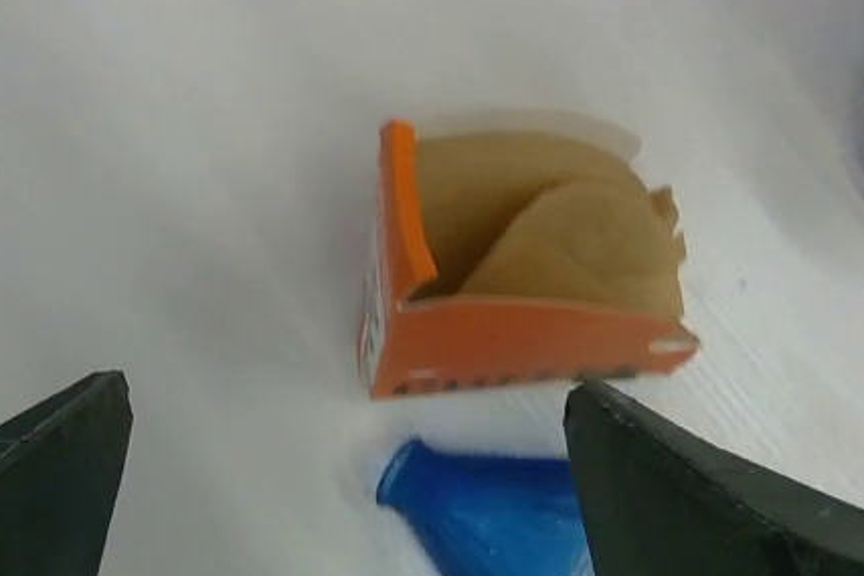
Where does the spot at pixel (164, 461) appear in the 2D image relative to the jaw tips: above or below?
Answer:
In the 2D image, the spot at pixel (164, 461) is below the jaw tips.
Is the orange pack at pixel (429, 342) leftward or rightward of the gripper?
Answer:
Looks like right.
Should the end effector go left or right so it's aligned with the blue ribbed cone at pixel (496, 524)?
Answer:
Right, as far as I can tell.
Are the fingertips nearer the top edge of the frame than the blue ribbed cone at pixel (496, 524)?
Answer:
Yes.
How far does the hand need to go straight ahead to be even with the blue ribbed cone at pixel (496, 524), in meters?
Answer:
The blue ribbed cone at pixel (496, 524) is 0.053 meters ahead.
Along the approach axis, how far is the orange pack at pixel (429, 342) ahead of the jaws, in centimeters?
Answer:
7.2 centimeters or so.
